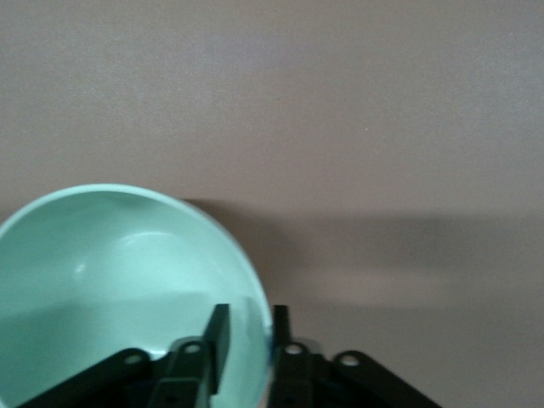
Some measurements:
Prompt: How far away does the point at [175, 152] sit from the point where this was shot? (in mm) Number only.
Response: 185

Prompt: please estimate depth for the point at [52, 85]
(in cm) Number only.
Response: 18.3

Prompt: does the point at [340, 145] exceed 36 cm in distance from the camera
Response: No

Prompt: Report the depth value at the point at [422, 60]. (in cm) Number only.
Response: 17.3

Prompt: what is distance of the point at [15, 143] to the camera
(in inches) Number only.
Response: 7.4

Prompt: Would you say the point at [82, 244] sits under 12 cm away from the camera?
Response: No

